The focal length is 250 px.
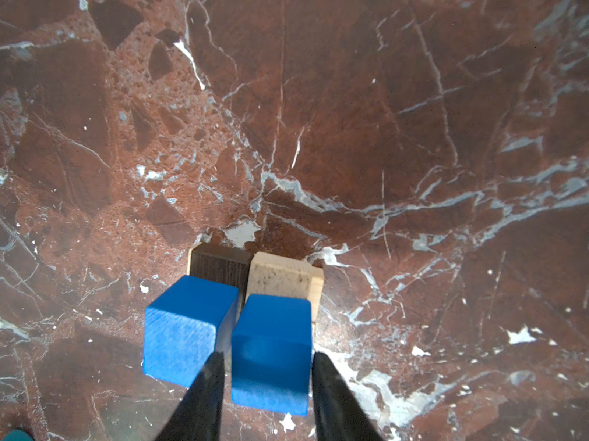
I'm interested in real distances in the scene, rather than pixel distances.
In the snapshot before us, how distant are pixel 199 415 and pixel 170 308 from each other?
42 millimetres

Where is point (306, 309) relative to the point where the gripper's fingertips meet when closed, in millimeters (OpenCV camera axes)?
(17, -15, 16)

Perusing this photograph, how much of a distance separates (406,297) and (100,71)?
0.21 metres

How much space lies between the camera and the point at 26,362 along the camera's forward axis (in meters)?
0.17

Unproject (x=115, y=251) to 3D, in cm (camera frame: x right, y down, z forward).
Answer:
(-11.9, 1.9, 15.2)

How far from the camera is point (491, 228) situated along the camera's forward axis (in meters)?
0.14

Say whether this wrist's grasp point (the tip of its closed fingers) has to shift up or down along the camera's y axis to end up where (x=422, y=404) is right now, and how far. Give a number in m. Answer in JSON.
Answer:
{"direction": "down", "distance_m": 0.051}

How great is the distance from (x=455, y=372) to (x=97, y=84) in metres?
0.26

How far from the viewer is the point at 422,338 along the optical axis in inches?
5.89

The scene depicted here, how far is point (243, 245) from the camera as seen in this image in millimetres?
146

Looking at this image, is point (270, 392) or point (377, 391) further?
point (377, 391)

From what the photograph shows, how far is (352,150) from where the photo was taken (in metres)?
0.13

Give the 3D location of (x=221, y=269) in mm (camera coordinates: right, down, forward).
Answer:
(-36, 23, 118)

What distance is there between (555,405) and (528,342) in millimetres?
38

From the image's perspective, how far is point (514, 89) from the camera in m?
0.12

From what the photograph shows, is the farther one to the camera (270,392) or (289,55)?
(289,55)

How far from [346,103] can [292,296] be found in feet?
0.31

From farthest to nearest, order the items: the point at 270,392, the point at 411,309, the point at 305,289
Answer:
1. the point at 411,309
2. the point at 305,289
3. the point at 270,392

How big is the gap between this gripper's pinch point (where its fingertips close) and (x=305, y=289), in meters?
0.04

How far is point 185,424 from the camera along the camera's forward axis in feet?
0.19

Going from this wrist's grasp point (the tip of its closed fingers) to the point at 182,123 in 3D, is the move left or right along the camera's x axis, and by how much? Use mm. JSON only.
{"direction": "left", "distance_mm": 52}

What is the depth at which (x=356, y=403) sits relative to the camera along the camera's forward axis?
69mm

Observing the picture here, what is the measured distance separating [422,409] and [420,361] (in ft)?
0.10

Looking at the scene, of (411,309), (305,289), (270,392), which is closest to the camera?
(270,392)

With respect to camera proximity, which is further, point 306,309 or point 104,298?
point 104,298

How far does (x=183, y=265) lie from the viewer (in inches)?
5.92

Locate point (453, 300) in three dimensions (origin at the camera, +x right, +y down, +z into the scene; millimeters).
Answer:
(84, 40, 145)
